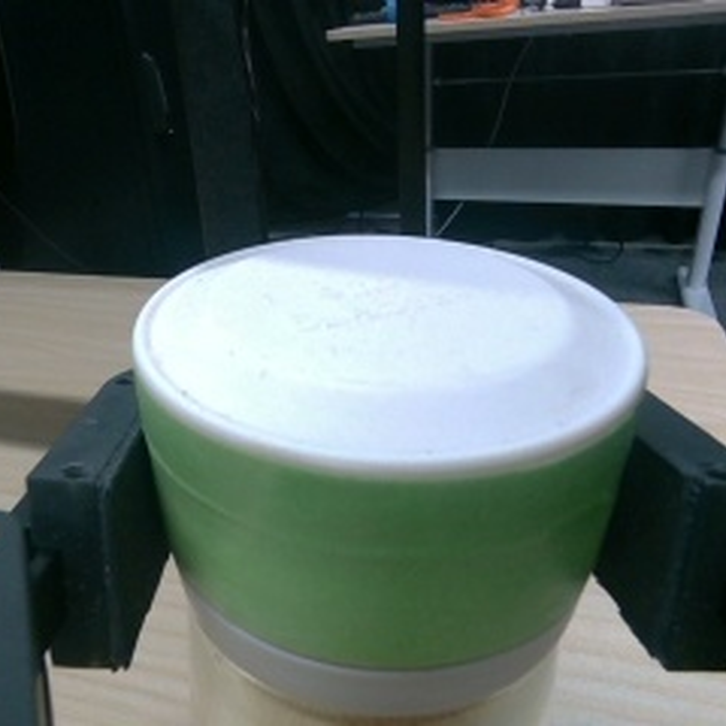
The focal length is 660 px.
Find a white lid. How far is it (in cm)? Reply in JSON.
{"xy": [388, 455], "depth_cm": 5.8}
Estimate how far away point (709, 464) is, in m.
0.07
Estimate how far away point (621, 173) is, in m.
1.85
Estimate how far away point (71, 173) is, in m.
1.78
